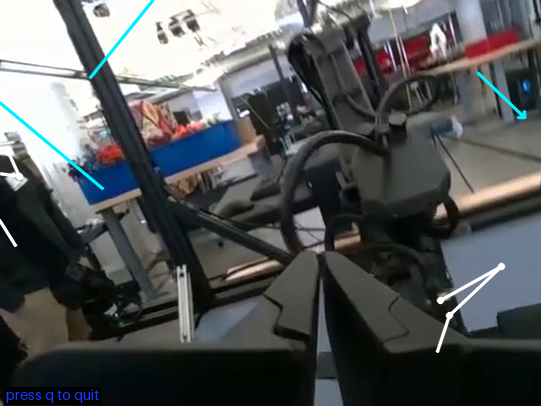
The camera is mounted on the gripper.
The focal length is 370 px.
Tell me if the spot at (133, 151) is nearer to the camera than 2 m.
yes
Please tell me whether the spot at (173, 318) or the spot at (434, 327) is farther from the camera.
the spot at (173, 318)
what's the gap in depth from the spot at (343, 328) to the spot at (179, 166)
2.180 m
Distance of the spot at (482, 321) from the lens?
0.475 m
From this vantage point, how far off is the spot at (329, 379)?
0.461 m
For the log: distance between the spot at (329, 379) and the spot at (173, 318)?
0.418 m
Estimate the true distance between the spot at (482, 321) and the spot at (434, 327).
0.504 m
